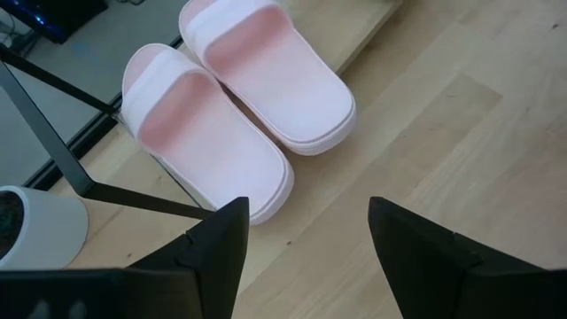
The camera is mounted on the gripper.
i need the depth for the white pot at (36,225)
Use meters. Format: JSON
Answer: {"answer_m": 0.314}
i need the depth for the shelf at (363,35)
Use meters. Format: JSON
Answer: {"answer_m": 0.300}
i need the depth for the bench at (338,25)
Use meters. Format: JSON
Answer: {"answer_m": 0.312}
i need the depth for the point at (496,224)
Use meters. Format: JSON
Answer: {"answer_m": 0.253}
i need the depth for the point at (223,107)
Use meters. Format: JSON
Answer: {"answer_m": 0.285}
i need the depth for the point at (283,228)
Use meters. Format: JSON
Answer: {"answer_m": 0.304}
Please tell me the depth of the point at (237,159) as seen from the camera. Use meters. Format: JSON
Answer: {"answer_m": 0.261}
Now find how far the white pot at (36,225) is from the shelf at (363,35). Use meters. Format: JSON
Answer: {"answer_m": 0.411}
